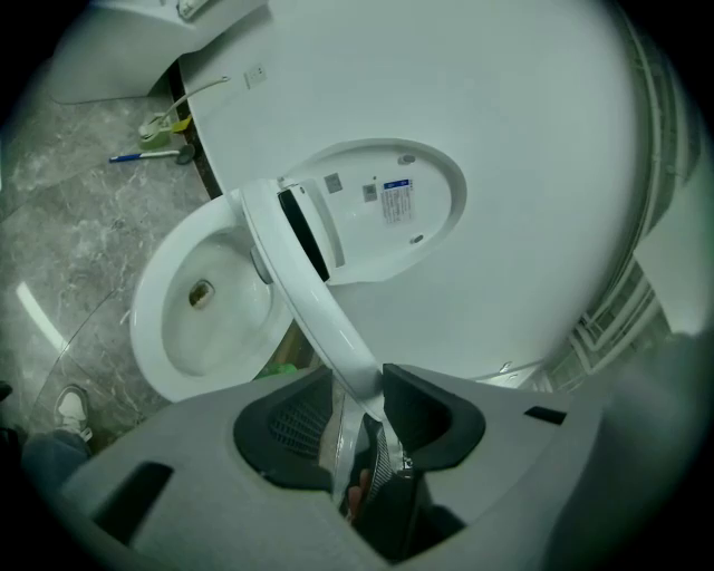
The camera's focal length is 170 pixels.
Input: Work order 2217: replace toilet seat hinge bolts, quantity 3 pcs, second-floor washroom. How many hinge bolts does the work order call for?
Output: The work order calls for 3 pcs.
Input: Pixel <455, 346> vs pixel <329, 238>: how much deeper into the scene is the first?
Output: 21.5 inches.
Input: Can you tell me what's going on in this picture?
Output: A gripper is reaching into a bathroom with a grey marbled floor and white fixtures, seen through a wide-angle lens.
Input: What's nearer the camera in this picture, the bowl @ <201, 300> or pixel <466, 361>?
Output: The bowl @ <201, 300>.
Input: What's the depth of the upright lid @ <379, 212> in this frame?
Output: 19.4 inches.
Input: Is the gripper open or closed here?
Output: Closed on something
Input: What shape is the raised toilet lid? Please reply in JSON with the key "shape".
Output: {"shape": "oval"}
